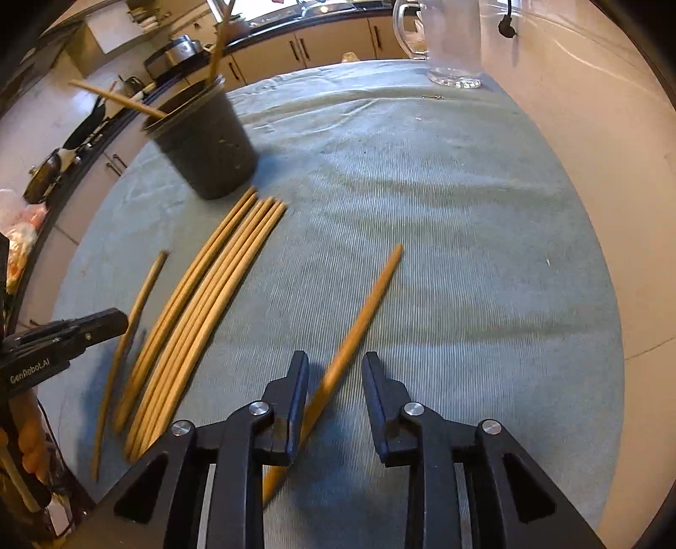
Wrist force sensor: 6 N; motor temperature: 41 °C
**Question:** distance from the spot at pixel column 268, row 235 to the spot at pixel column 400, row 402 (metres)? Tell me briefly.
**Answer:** ~0.140 metres

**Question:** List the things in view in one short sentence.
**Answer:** There are wooden sticks, a dark cup, a clear pitcher, a cloth-covered table, robot grippers, and a kitchen counter with cabinets and cookware.

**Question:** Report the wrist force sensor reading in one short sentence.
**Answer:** The wrist force sensor reads 6 N.

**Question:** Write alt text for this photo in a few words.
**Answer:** Robot gripper above sticks on a blue tablecloth

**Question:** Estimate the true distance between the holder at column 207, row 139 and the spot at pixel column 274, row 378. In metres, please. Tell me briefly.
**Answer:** 0.181 metres or so.

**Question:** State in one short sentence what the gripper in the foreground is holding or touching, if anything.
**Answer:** The open gripper has a wooden stick between its jaws but doesn't appear to be gripping it.

